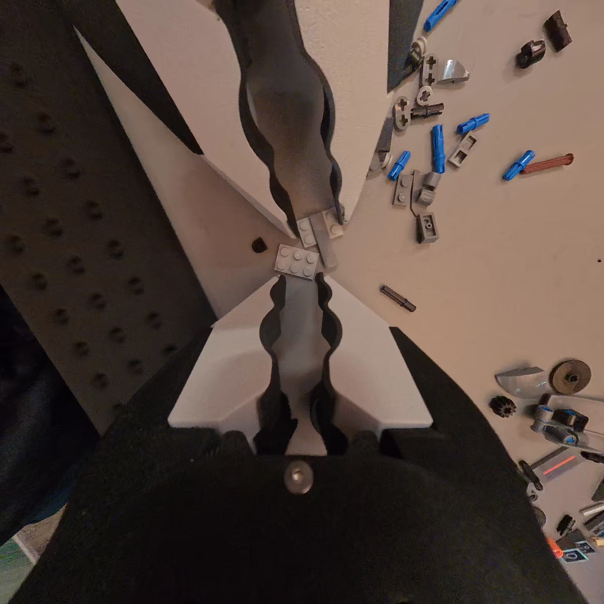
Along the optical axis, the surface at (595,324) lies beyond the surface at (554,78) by 2.7 cm.
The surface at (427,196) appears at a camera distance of 13.9 cm.
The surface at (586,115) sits 13.4 cm from the camera.
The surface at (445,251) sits 15.2 cm from the camera.
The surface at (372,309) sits 16.0 cm from the camera.
